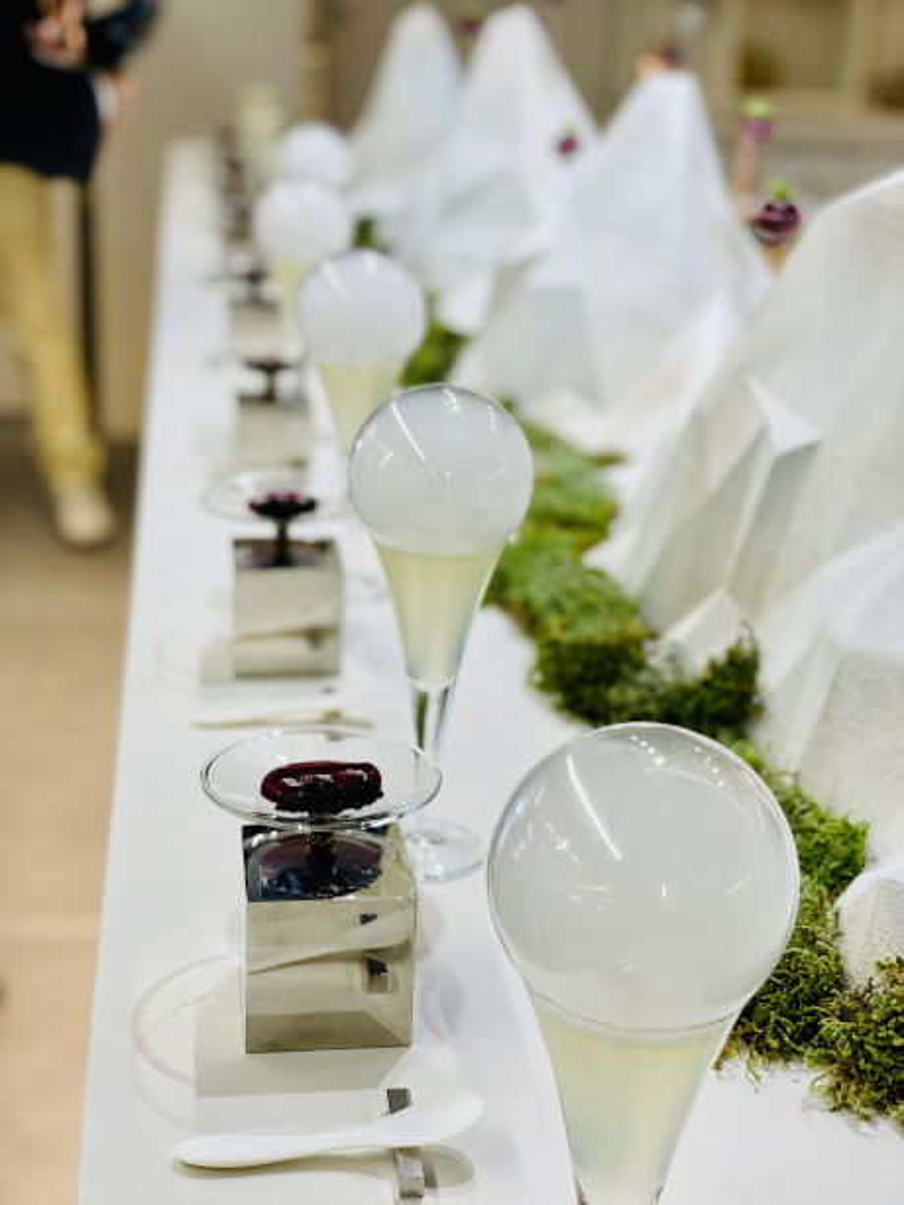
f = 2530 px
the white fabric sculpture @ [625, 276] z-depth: 70.5 inches.
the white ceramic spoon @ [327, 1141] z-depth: 35.4 inches.
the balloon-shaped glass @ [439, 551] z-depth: 39.7 inches.
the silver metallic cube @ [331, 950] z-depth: 36.8 inches.
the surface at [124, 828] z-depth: 42.6 inches.
